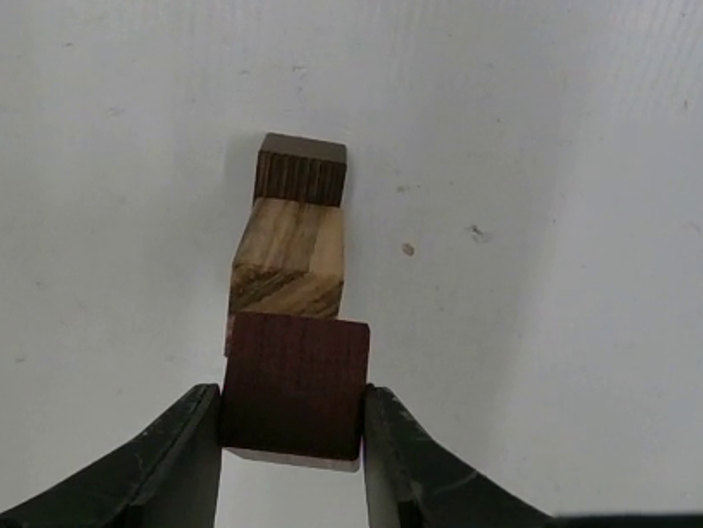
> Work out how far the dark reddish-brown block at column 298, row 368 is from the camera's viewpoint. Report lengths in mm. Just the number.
142
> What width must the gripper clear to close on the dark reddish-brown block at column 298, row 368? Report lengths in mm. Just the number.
29
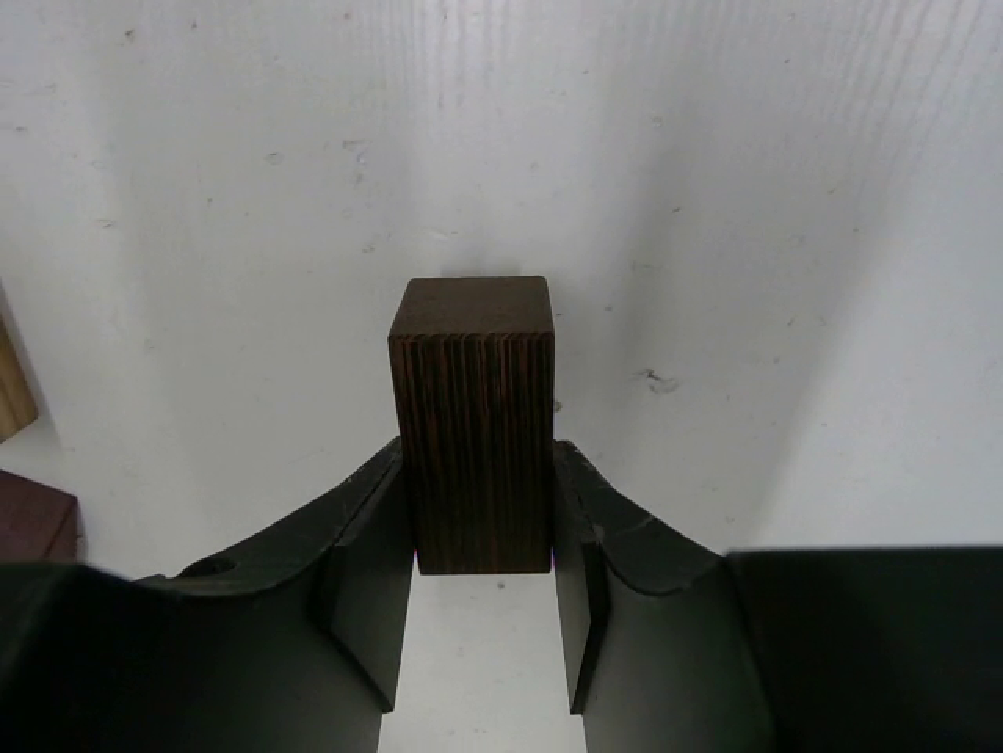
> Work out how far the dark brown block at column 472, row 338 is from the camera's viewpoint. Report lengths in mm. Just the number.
108
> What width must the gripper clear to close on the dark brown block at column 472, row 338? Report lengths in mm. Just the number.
29
